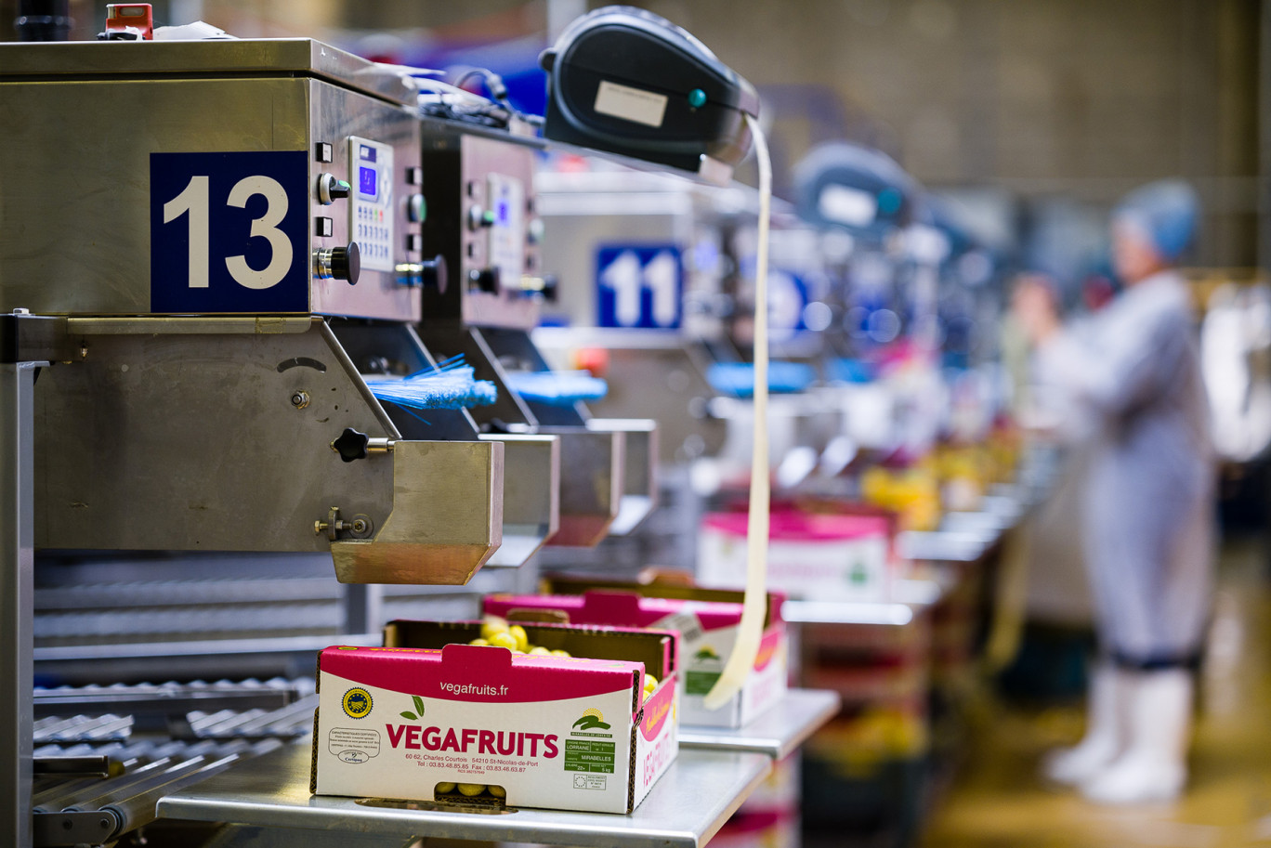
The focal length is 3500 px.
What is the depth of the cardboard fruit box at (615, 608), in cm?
361.6
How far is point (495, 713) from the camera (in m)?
3.231
